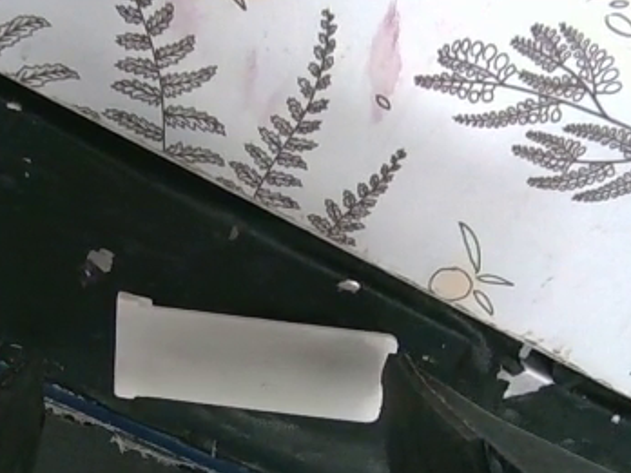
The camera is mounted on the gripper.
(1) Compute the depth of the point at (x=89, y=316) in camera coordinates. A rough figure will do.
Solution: 152 mm
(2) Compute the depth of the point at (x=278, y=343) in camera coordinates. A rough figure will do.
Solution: 155 mm
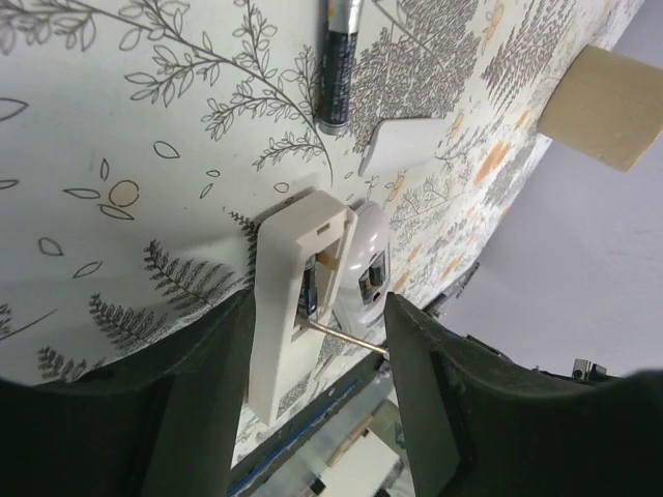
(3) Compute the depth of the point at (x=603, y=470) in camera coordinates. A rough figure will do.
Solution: 41 mm
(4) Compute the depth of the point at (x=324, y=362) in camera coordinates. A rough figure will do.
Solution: 331 mm
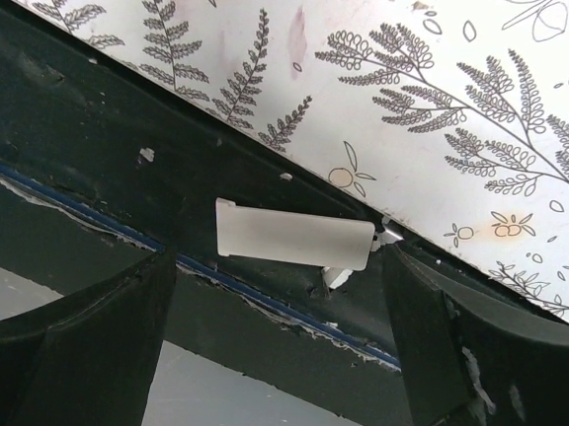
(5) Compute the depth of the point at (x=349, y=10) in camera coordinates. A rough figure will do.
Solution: 107 mm
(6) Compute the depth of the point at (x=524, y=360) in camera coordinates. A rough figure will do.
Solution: 64 mm
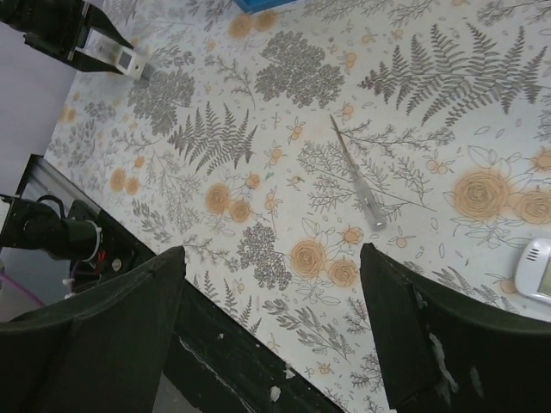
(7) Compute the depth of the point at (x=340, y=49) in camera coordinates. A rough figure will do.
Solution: 374 mm
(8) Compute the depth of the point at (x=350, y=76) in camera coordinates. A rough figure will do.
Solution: 363 mm
